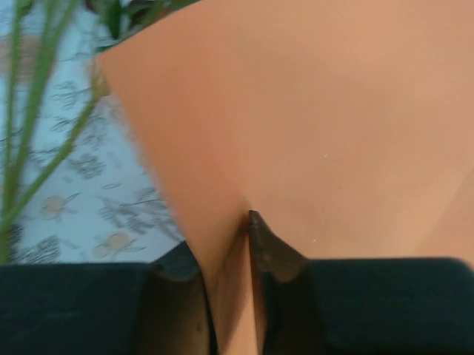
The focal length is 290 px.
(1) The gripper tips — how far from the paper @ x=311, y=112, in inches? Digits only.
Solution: 3.4
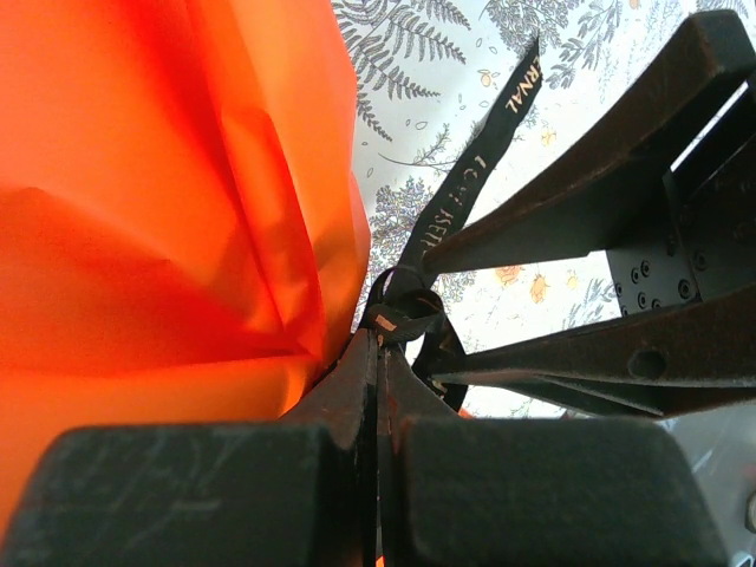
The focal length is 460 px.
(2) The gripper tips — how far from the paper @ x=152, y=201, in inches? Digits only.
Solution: 3.1
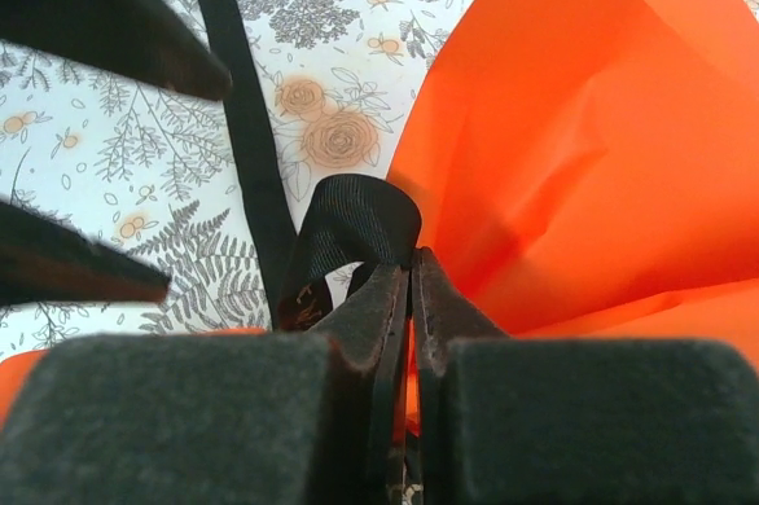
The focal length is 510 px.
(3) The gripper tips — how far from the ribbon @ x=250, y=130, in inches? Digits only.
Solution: 7.5
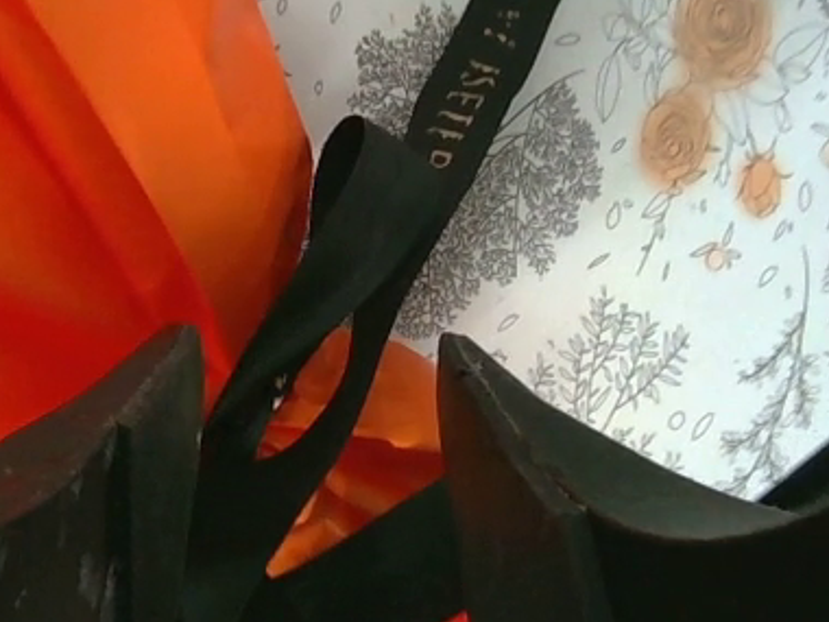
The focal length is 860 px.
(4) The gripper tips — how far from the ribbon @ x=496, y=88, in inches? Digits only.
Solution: 5.0
